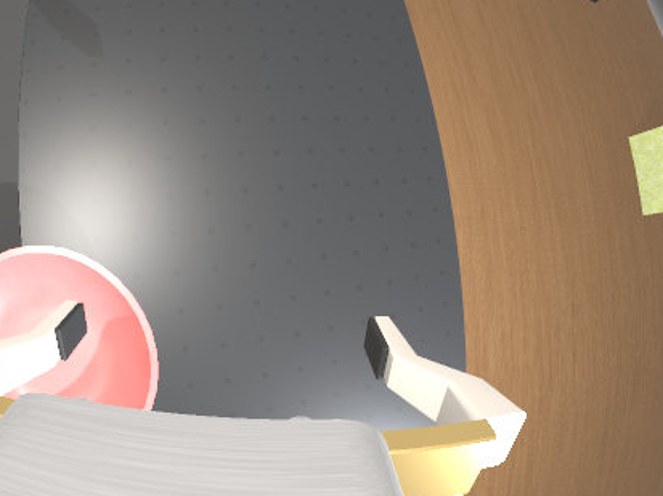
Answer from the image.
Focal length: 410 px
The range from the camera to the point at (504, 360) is 143 cm.
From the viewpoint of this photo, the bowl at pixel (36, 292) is 15 cm away.
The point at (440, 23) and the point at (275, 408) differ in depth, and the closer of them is the point at (275, 408).
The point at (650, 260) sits 200 cm from the camera.
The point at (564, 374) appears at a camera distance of 158 cm.
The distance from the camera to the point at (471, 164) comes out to 141 cm.
